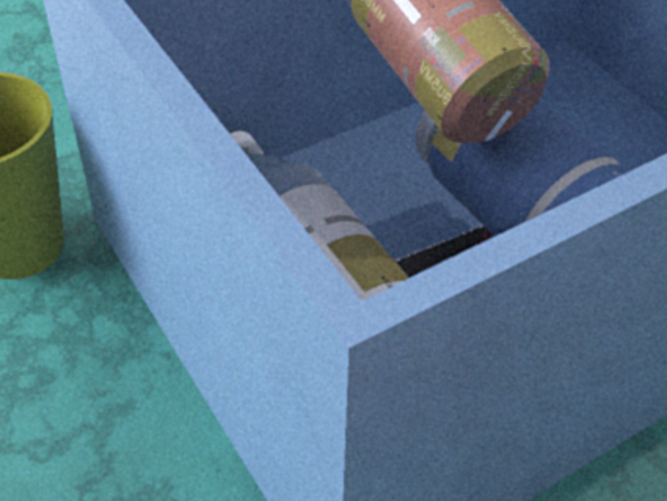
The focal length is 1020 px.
Question: What's the distance to the jar located at 443,32 from the camera position? In centimetres, please. Tell me briefly.
Answer: Close to 51.0 centimetres.

Question: What's the distance to the cup located at 2,190 from the camera position? In centimetres, please. Tell me briefly.
Answer: Close to 56.2 centimetres.

Question: What's the distance to the surface at 386,475 from the camera position? In centimetres, please. Tell me briefly.
Answer: Close to 41.5 centimetres.

Question: What's the distance to the surface at 153,63 from the camera position? In centimetres, please. Tell me briefly.
Answer: Close to 42.3 centimetres.

